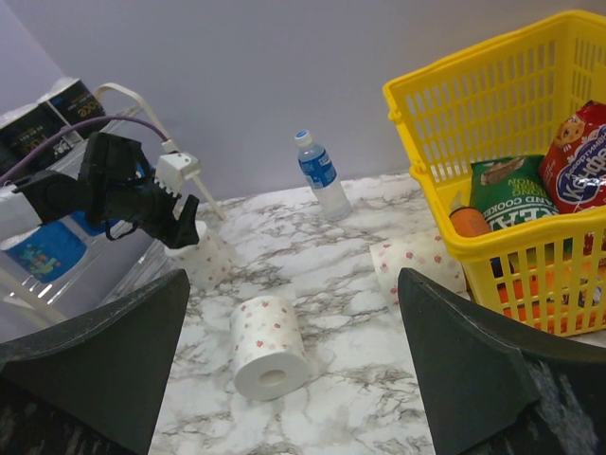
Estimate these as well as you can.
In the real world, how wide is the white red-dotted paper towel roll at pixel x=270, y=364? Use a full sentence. From the image, the width of the white red-dotted paper towel roll at pixel x=270, y=364 is estimated at 99 mm.
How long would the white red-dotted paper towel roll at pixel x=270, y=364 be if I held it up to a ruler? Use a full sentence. The object referred to as the white red-dotted paper towel roll at pixel x=270, y=364 is roughly 150 mm long.
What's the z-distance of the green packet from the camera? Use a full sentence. Seen from the camera, the green packet lies at a depth of 564 mm.
